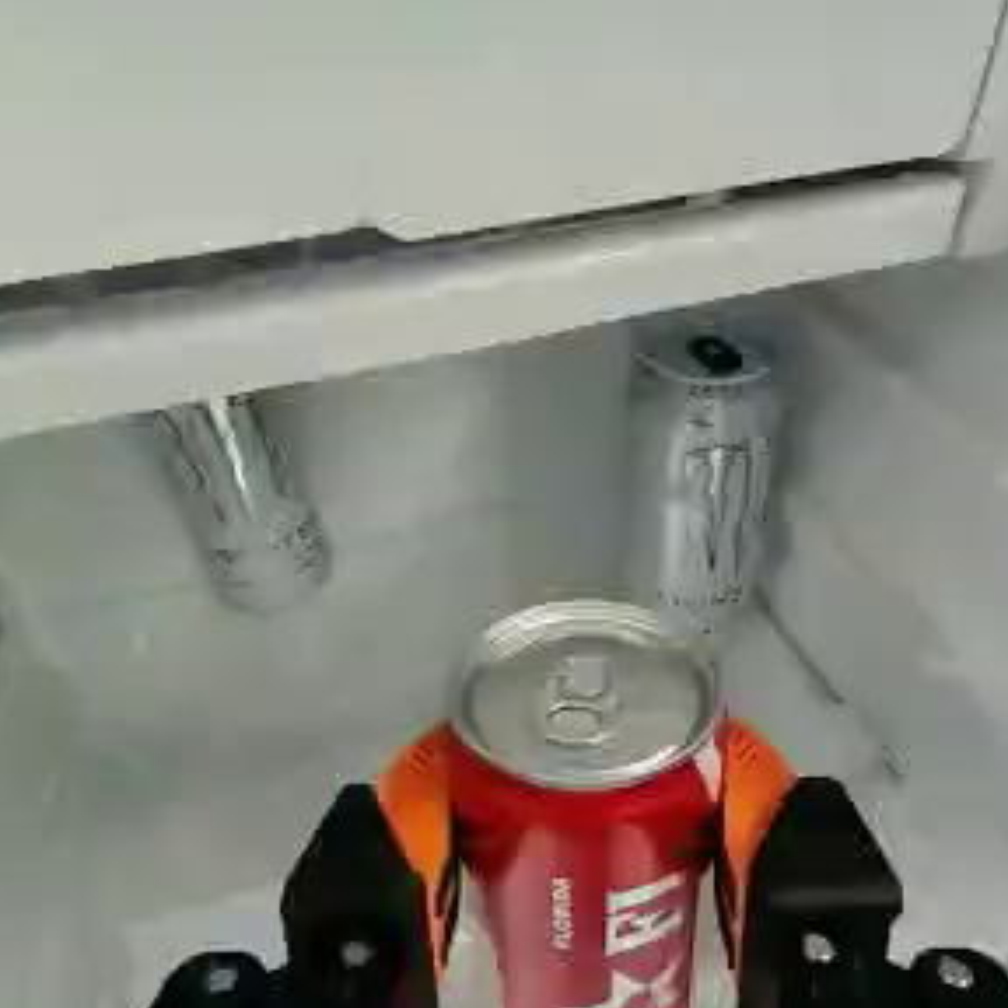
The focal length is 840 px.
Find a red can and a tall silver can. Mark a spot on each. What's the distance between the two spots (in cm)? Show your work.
Red can: at (589, 715), depth: about 16.1 cm
Tall silver can: at (705, 386), depth: about 31.3 cm
Offset across the image: about 11.4 cm
Depth offset = 31.3 - 16.1 = 15.2 cm
Straight-line distance = sqrt(offset across the image^2 + depth offset^2) = sqrt(11.4^2 + 15.2^2) = 19.0 cm
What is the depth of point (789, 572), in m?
0.40
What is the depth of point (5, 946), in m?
0.37
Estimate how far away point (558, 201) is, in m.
0.15
